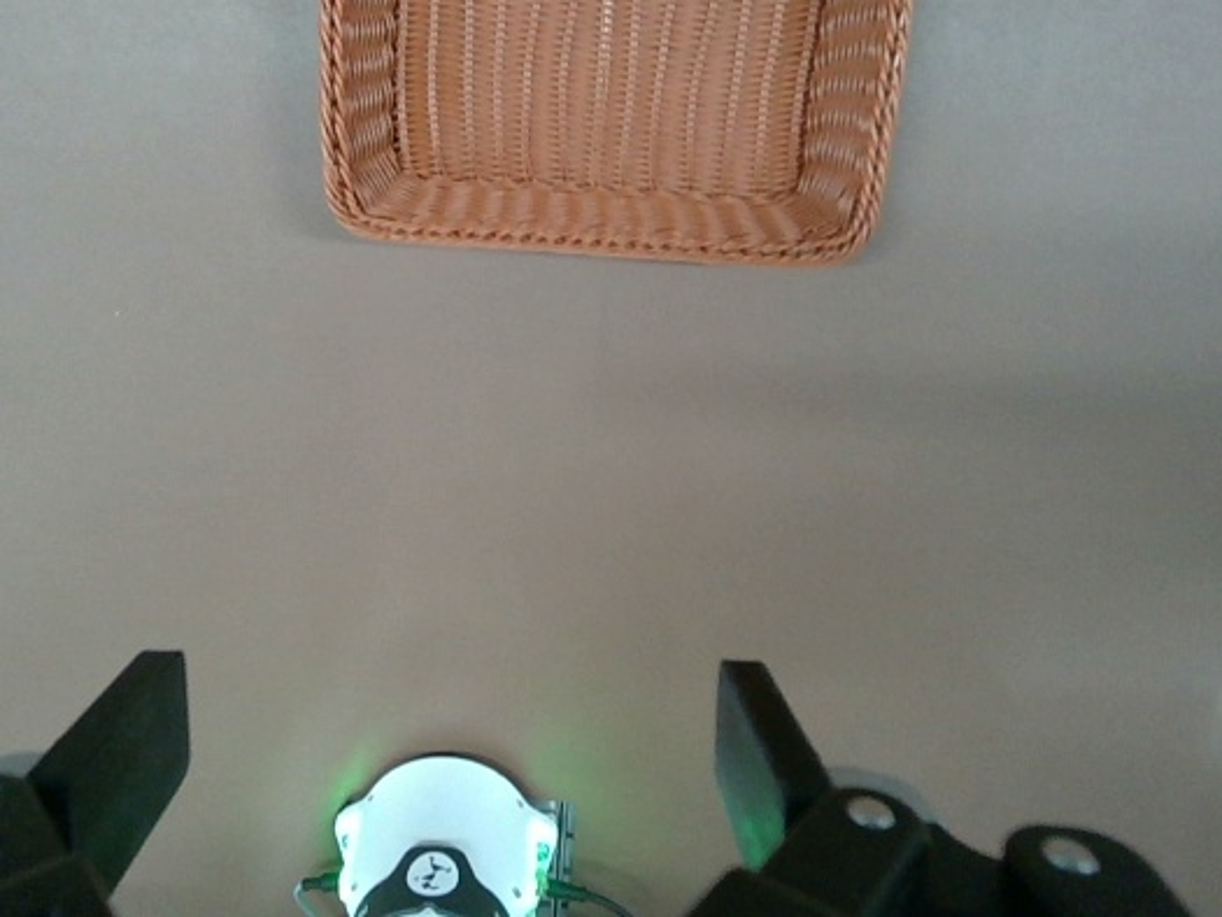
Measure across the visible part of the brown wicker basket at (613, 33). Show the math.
Physical span ≈ 34.3 cm
Edges: (323, 17), (904, 52)
Span in pixels = √((904 - 323)² + (52 - 17)²) = 582 px
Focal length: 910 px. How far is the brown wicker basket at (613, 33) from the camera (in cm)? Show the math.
Depth = focal length × physical span / span in pixels = 910 × 34.3 / 582 = 53.6 cm
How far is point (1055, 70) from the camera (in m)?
0.587
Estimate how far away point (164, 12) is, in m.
0.591
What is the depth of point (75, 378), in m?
0.665
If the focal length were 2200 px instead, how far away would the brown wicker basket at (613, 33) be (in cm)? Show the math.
Depth = focal length × physical span / span in pixels = 2200 × 34.3 / 582 = 129.7 cm
